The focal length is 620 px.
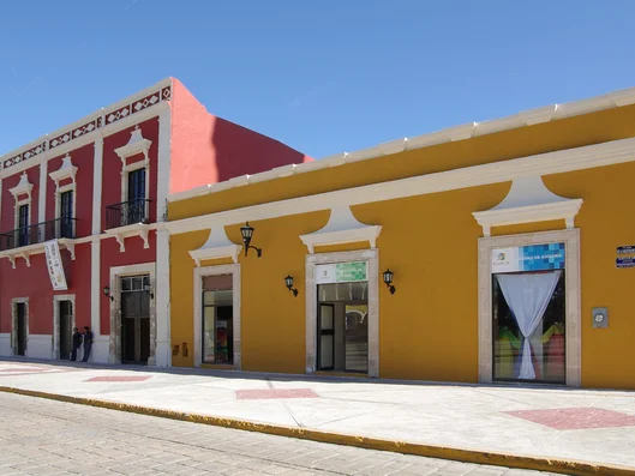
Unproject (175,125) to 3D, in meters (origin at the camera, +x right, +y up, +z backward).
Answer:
(-4.54, 3.61, -19.73)

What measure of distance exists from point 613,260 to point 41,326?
70.4 ft

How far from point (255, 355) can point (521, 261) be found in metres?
7.63

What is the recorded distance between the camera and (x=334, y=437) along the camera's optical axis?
24.0 ft

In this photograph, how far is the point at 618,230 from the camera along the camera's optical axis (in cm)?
1088

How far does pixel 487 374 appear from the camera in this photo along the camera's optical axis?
39.5 ft

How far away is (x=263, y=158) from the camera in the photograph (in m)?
22.9

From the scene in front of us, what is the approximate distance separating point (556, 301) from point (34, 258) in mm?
21014

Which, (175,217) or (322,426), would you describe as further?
(175,217)

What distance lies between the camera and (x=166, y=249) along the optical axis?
19318mm

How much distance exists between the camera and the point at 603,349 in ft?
35.6

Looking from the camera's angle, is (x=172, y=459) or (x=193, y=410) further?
(x=193, y=410)

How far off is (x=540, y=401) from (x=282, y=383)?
18.7ft

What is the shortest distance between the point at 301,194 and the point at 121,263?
828 centimetres

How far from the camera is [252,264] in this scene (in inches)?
655

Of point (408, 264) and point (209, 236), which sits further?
point (209, 236)

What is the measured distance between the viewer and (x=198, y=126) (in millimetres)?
20466

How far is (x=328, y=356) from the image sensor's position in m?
15.2

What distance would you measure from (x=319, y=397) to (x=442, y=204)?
4862 mm

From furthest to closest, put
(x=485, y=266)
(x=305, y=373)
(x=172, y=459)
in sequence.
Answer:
1. (x=305, y=373)
2. (x=485, y=266)
3. (x=172, y=459)

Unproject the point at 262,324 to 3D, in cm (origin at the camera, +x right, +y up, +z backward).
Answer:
(-146, -228, -1625)

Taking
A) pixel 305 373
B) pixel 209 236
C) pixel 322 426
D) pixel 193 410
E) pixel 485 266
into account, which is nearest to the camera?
pixel 322 426

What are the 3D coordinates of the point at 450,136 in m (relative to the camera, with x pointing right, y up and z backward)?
(2.81, 2.15, -13.03)
